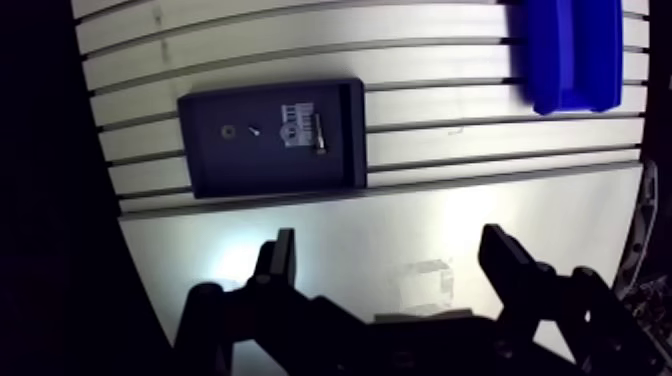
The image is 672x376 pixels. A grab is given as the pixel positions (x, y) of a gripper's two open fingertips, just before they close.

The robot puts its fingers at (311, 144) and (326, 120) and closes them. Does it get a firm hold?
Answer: No

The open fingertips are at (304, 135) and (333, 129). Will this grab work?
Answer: Yes

